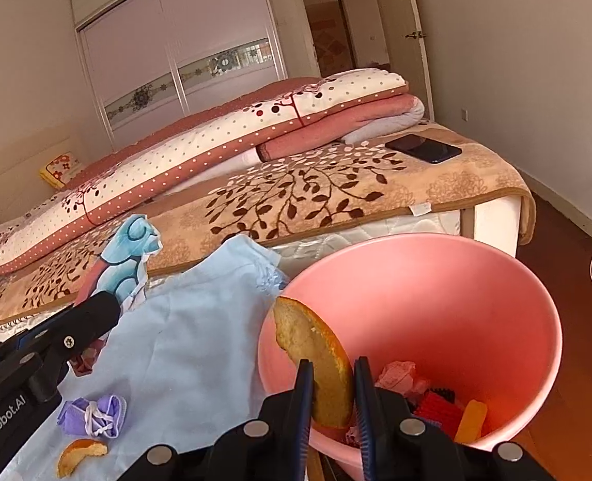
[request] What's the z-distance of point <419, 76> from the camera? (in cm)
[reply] approximately 231.4 centimeters
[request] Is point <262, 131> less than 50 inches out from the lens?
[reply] yes
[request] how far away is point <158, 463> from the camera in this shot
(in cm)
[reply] approximately 5.9 centimeters
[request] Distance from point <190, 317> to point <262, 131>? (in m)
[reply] approximately 0.458 meters
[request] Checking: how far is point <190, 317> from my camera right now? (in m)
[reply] approximately 0.333 meters
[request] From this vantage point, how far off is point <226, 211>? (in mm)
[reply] approximately 546 millimeters
